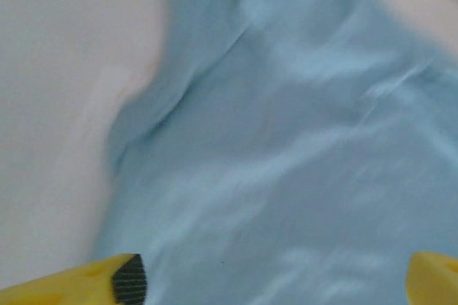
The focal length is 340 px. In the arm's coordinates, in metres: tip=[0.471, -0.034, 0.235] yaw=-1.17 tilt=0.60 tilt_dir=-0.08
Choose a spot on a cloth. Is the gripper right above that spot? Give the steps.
Cloth: pixel (304, 146)
Where the gripper would land: (200, 201)
Gap right in the picture ≈ 0.098 m
Gap up in the picture ≈ 0.049 m
Picture right, in the arm's axes = (cos(yaw), sin(yaw)) = (cos(-1.17), sin(-1.17)) = (0.390, -0.921)
Picture up, in the arm's axes = (-sin(yaw), cos(yaw)) = (0.921, 0.390)
Move = gap right × picture right + gap up × picture up = 0.098 × (0.390, -0.921) + 0.049 × (0.921, 0.390) = (0.083, -0.071) m
New position = tip + move = (0.471, -0.034) + (0.083, -0.071) = (0.554, -0.105) m
Length of the move = √(0.083² + (-0.071)²) = 0.109 m
Lined up (within 0.02 m)? 0.109 ≥ 0.02, so no
